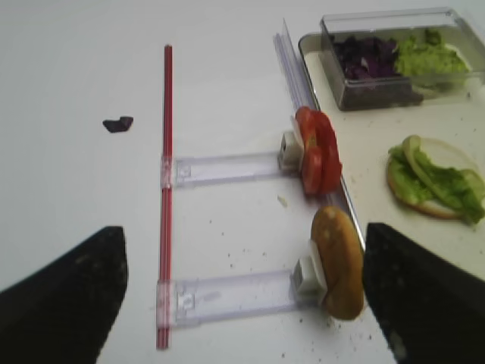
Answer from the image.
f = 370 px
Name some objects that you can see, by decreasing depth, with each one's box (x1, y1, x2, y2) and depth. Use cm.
1. clear plastic container: [321, 8, 485, 111]; 52.0 cm
2. purple cabbage: [332, 36, 400, 80]; 50.4 cm
3. green lettuce: [395, 29, 469, 96]; 50.1 cm
4. clear plastic strip: [274, 20, 315, 110]; 48.9 cm
5. white tray: [299, 33, 485, 279]; 44.4 cm
6. clear plastic strip: [171, 152, 298, 187]; 41.5 cm
7. white plastic block: [278, 130, 303, 171]; 39.4 cm
8. green lettuce: [388, 136, 485, 224]; 38.0 cm
9. brown burger bun: [386, 157, 461, 219]; 37.2 cm
10. red tomato slice: [302, 146, 324, 194]; 35.9 cm
11. red rod: [157, 45, 173, 350]; 34.7 cm
12. clear plastic strip: [157, 270, 318, 328]; 33.0 cm
13. brown burger bun: [311, 206, 364, 320]; 28.2 cm

